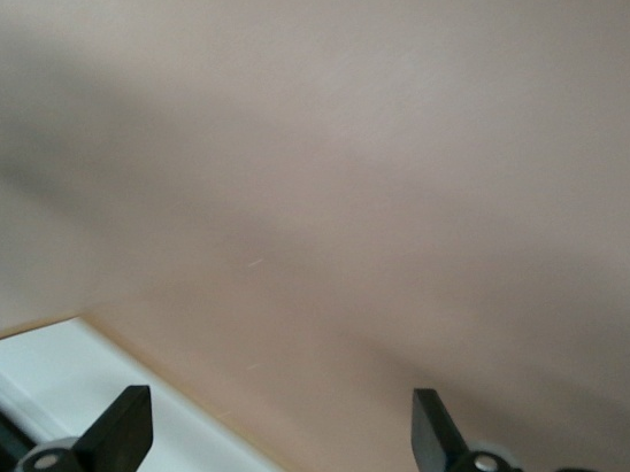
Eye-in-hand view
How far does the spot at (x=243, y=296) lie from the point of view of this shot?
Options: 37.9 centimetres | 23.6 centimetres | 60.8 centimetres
37.9 centimetres
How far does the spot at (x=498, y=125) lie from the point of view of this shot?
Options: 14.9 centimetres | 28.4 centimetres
28.4 centimetres
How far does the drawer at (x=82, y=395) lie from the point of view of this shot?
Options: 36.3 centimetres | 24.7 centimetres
36.3 centimetres
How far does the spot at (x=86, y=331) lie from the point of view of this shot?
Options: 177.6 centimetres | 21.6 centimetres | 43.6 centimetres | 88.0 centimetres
43.6 centimetres
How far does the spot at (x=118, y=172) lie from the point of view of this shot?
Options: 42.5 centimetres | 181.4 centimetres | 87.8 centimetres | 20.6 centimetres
42.5 centimetres
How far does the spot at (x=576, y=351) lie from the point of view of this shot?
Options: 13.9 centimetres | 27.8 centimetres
27.8 centimetres
